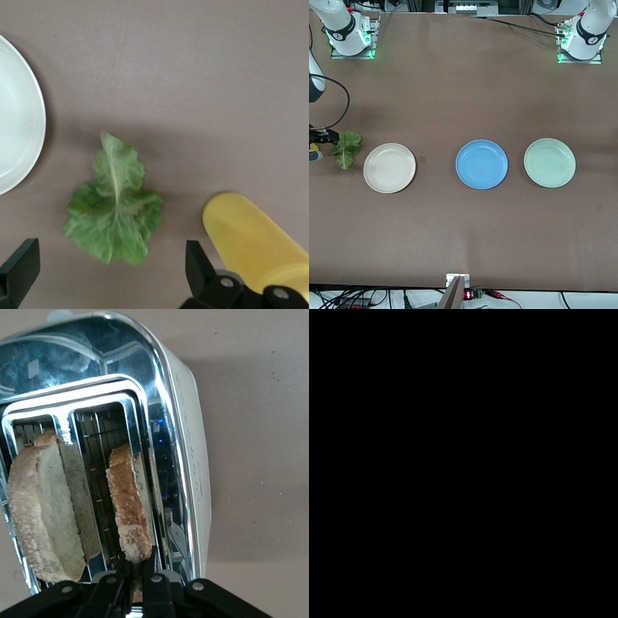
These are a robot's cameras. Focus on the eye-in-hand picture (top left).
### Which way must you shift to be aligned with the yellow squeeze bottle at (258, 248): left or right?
right

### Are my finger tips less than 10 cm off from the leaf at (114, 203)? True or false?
False.

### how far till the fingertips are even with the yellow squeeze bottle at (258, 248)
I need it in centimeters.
3.8

